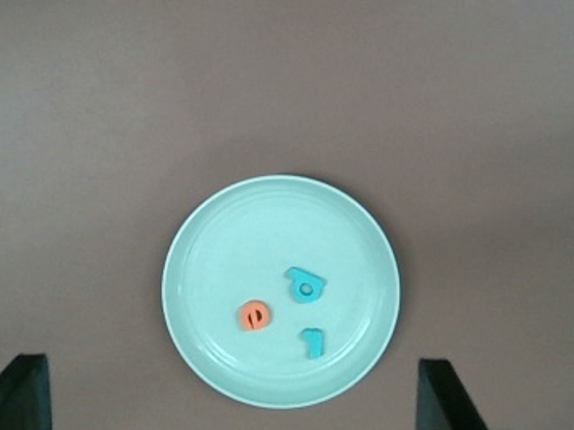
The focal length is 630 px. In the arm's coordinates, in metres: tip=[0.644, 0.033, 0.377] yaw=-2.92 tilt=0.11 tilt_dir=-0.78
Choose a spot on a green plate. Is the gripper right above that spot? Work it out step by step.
Green plate: at (219, 257)
Spot straight below the gripper: (290, 203)
Gap right in the picture ≈ -0.063 m
Gap up in the picture ≈ -0.046 m
Picture right, in the arm's axes = (cos(yaw), sin(yaw)) = (cos(-2.92), sin(-2.92)) = (-0.976, -0.220)
Picture up, in the arm's axes = (-sin(yaw), cos(yaw)) = (0.220, -0.976)
Move = gap right · picture right + gap up · picture up = -0.063 · (-0.976, -0.220) + (-0.046) · (0.220, -0.976) = (0.051, 0.059) m
New position = tip + move = (0.644, 0.033) + (0.051, 0.059) = (0.695, 0.092) m
Distance to move = √(0.051² + 0.059²) = 0.078 m
Lined up (within 0.02 m)? 0.078 ≥ 0.02, so no
